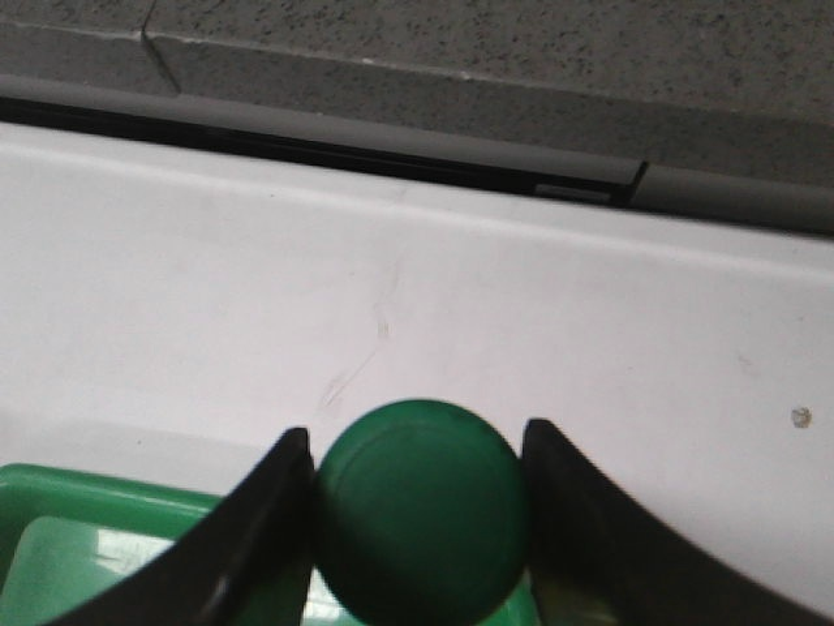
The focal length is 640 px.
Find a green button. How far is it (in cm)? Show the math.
Position in the image: (421, 534)
Endpoints: (317, 513), (528, 513)
Apparent span = 528 - 317 = 211 px
True span ≈ 3.4 cm
Distance from the camera = focal length × true span / apparent span = 640 × 3.4 / 211 = 10.3 cm
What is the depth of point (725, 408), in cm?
29.9
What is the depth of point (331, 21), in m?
0.27
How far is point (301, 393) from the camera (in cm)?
31.0
